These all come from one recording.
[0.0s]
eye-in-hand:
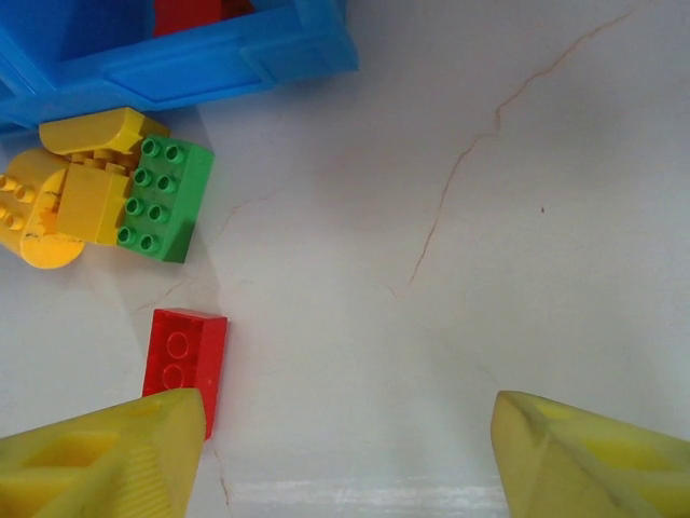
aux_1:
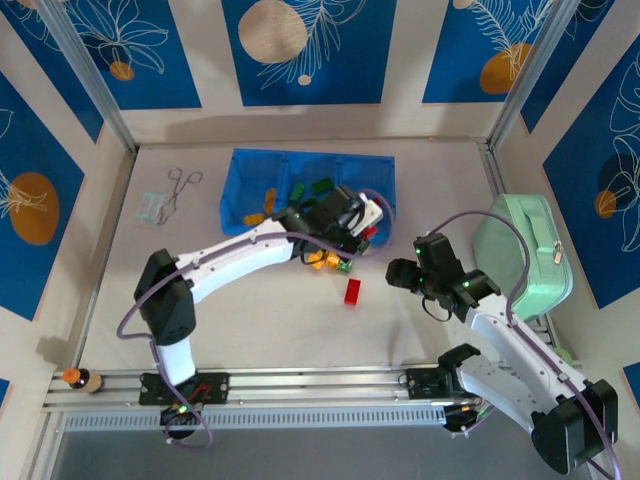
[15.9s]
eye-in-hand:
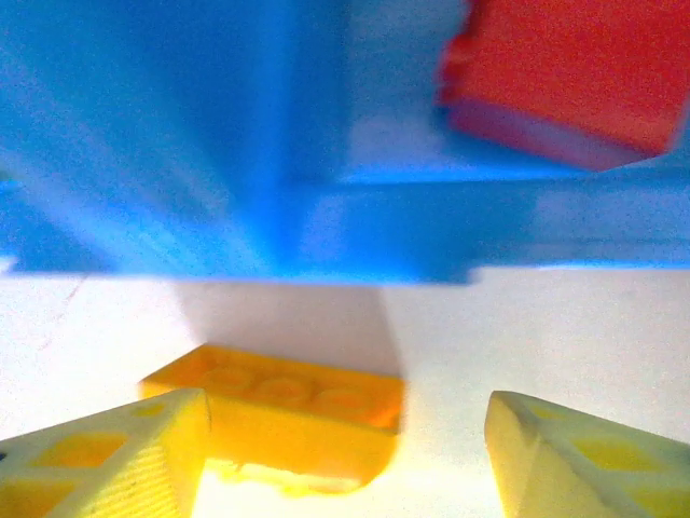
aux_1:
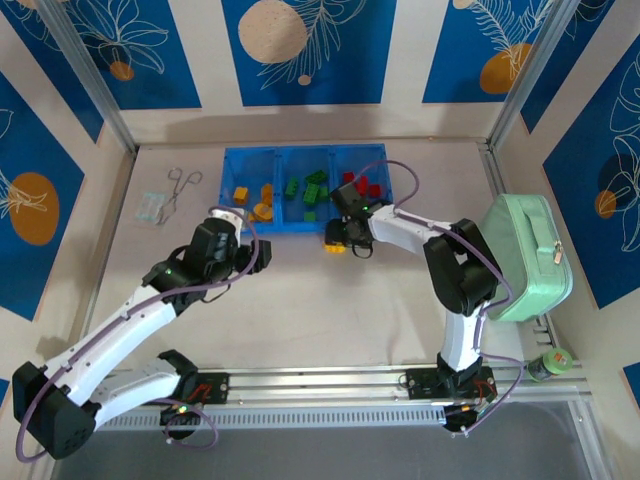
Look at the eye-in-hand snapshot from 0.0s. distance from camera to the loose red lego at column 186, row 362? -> approx. 207 millimetres
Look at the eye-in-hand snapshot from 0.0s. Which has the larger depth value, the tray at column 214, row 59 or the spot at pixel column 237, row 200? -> the spot at pixel column 237, row 200
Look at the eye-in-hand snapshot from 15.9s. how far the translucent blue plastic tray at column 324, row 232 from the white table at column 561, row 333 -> approx. 70 millimetres
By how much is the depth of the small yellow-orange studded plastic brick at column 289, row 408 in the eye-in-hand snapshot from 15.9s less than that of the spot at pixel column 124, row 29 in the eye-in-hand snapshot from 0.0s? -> 138 millimetres
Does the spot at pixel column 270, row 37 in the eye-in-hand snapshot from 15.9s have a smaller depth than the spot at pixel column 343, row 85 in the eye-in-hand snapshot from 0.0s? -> yes
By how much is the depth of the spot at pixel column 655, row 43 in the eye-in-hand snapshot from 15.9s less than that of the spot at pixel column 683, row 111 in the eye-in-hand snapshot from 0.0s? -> 95 millimetres
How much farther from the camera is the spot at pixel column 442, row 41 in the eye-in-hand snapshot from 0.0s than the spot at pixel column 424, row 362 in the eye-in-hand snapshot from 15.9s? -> 80 millimetres
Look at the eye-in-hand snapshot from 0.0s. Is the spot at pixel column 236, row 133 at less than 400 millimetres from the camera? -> yes
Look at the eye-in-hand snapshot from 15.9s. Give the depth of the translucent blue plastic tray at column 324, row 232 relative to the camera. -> approx. 119 millimetres
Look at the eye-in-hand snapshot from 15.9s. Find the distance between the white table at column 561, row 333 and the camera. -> approx. 113 millimetres
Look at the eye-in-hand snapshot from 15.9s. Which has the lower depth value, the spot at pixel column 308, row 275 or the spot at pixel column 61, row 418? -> the spot at pixel column 308, row 275
